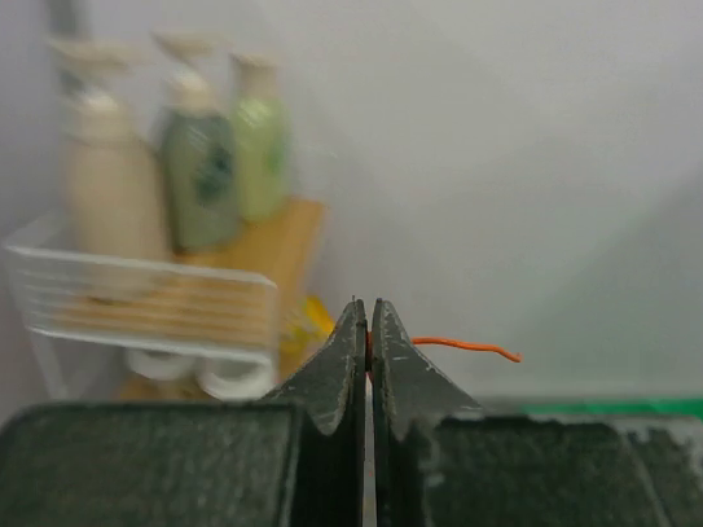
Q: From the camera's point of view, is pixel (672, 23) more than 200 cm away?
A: No
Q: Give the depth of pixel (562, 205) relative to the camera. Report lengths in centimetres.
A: 78.9 cm
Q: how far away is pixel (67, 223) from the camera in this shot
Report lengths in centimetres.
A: 45.4 cm
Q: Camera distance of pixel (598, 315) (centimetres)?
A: 90.7 cm
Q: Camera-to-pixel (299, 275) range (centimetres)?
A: 51.7 cm
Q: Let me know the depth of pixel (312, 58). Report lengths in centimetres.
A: 66.0 cm
